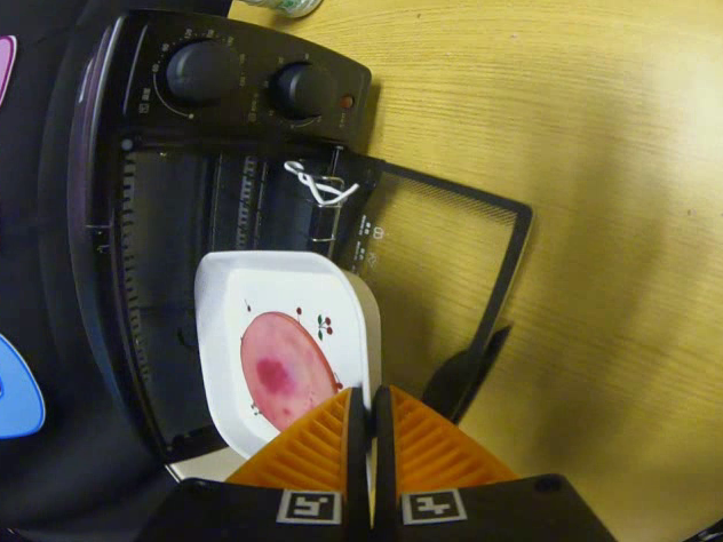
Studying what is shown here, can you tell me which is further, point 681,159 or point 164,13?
point 681,159

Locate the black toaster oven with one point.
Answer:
(208, 159)

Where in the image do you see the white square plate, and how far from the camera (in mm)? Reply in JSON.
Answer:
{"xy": [277, 296], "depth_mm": 211}

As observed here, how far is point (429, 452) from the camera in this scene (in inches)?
3.93

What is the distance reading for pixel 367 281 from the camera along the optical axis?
0.30 meters

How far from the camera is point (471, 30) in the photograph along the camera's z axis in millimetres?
192

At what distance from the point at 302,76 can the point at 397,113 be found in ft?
0.30

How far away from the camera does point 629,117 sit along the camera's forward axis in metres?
0.15

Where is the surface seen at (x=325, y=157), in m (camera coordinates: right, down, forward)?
(-0.025, -0.086, 0.238)

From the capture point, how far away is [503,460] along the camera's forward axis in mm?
250

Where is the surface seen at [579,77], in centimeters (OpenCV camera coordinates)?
(12.5, -12.5, 16.0)

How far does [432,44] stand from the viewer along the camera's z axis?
0.699 feet

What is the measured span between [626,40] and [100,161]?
28.8 centimetres

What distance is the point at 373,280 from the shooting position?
29.3cm

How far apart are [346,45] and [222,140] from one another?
17.2 centimetres

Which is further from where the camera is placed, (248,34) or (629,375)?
(629,375)

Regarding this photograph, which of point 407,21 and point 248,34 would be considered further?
point 407,21

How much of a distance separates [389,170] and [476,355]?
14.3 centimetres

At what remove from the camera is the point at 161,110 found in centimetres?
14.4
